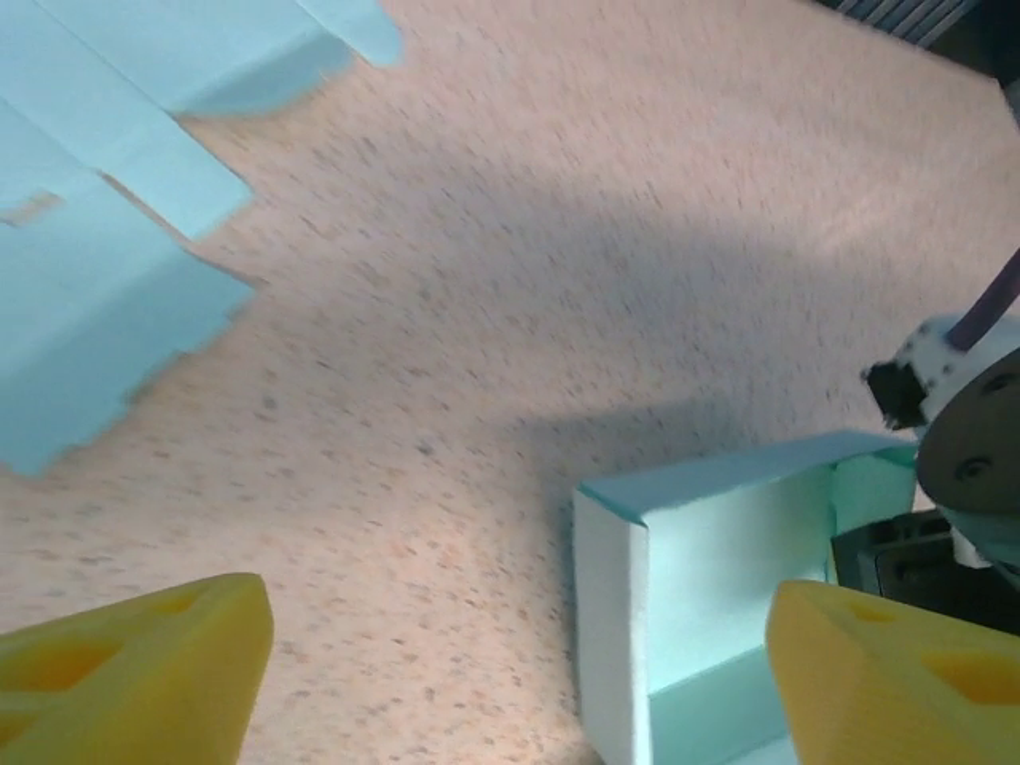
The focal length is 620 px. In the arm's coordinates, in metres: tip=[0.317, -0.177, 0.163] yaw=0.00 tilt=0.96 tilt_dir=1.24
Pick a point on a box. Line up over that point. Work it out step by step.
Box: at (702, 590)
Spot straight below the gripper: (338, 634)
Offset right in the image: about 0.142 m
Offset up in the image: about 0.019 m
Image right, in the arm's axes = (cos(yaw), sin(yaw)) = (cos(0.00), sin(0.00)) = (1.000, 0.000)
Image up, in the arm's axes = (-sin(yaw), cos(yaw)) = (0.000, 1.000)
Move = offset right * image right + offset up * image up = 0.142 * (1.000, 0.000) + 0.019 * (0.000, 1.000) = (0.142, 0.019) m
Target = tip + move = (0.317, -0.177) + (0.142, 0.019) = (0.459, -0.158) m
Distance to move = sqrt(0.142^2 + 0.019^2) = 0.143 m
Lined up to begin with (within 0.02 m)? 0.143 >= 0.02, so no
